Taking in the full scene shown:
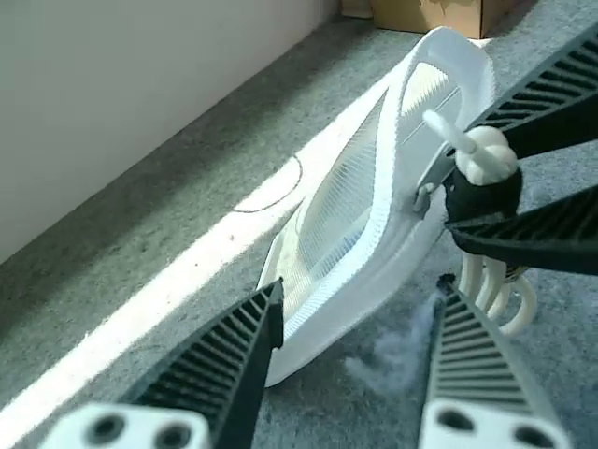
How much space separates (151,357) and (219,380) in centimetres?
26.1

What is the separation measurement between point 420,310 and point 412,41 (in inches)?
14.52

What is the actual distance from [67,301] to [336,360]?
25.9 centimetres

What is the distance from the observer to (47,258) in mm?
435

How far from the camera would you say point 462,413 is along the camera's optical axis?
77 mm

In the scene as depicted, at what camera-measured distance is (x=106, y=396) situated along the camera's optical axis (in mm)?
307

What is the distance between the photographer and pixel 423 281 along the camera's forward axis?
294 millimetres

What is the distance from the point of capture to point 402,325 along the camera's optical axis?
0.277 m

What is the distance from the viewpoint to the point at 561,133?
111mm

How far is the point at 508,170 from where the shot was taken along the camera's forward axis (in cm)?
10.1

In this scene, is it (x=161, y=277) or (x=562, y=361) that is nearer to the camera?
(x=562, y=361)

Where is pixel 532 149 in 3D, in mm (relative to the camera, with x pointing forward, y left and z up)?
(117, -65, 21)

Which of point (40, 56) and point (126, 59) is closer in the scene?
point (40, 56)

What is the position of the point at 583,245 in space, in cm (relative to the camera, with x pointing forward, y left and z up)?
(8.7, -5.9, -0.4)

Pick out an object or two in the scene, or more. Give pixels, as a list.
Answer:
- pouch [346, 196]

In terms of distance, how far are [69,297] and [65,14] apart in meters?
0.269

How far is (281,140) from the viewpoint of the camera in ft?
1.498

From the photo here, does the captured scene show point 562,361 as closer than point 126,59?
Yes
